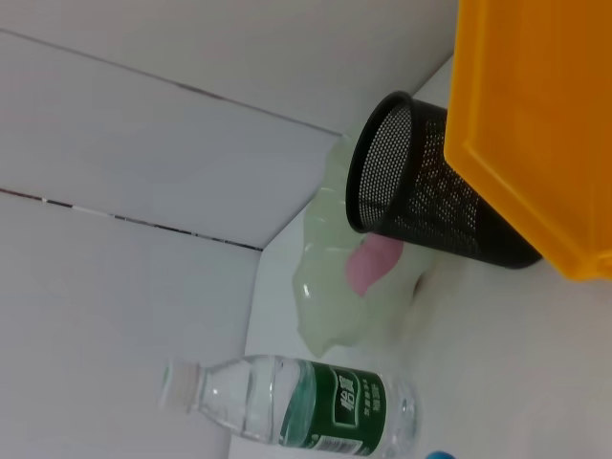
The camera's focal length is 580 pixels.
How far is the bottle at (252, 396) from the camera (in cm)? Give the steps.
Real size ≈ 17.8 cm
Edge pixels: (163, 383), (416, 422)
Apparent size = √((416 - 163)² + (422 - 383)²) = 256 px
Distance = focal length · real size / apparent size = 580 · 17.8 / 256 = 40.3 cm
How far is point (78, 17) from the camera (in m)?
0.515
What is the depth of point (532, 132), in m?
0.224
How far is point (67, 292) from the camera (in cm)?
86.3
